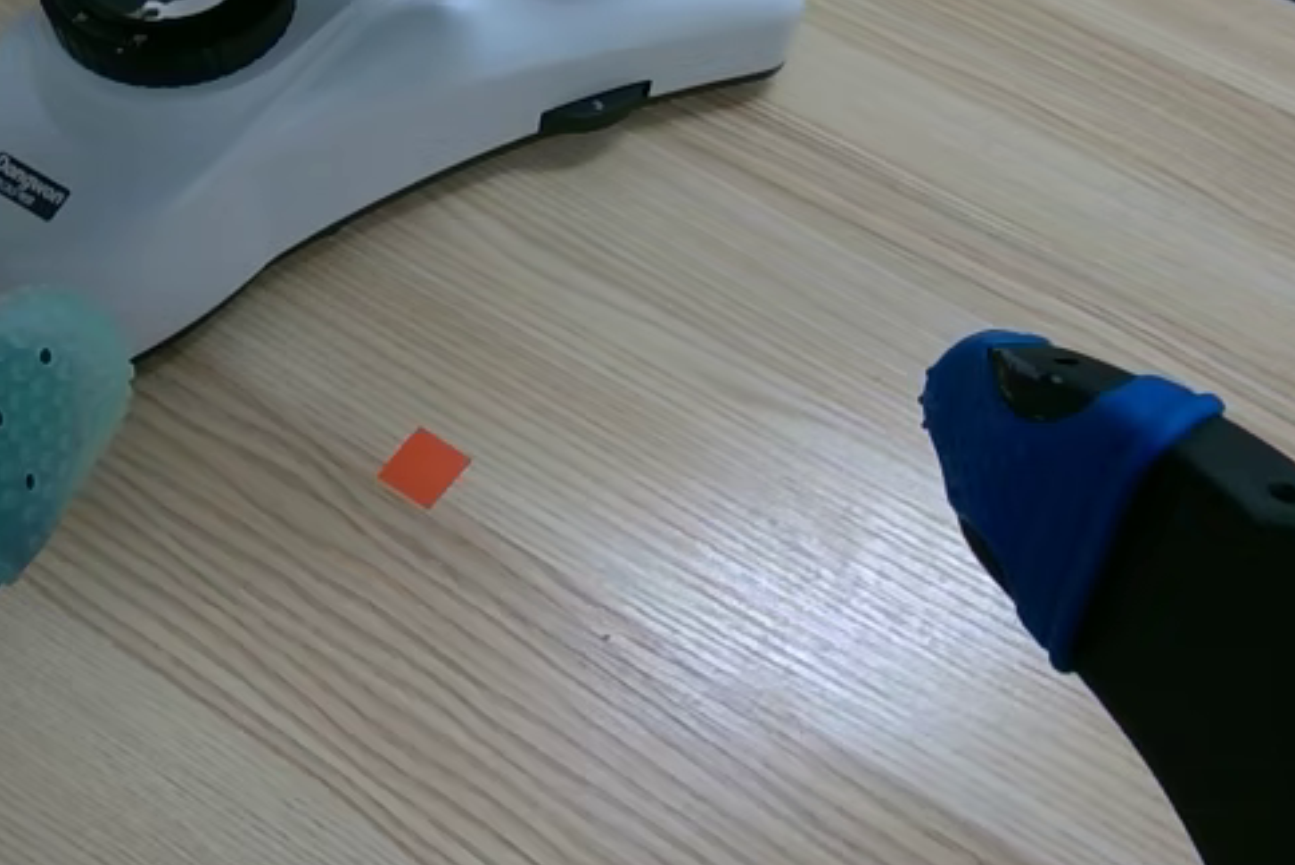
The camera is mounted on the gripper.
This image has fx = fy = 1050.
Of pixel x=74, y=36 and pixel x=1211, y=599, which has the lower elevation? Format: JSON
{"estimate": "pixel x=74, y=36"}

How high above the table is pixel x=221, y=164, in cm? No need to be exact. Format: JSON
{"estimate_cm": 6}

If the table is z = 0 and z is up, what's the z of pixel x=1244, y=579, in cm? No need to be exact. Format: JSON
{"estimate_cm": 22}

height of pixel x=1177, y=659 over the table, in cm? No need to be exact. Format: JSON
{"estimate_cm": 21}

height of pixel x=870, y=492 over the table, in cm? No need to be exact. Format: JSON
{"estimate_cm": 0}

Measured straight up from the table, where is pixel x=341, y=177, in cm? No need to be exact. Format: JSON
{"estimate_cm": 4}

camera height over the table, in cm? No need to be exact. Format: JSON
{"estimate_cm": 28}

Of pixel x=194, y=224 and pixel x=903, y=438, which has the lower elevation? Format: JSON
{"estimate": "pixel x=903, y=438"}

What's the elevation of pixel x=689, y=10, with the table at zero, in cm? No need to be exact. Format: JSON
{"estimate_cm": 4}

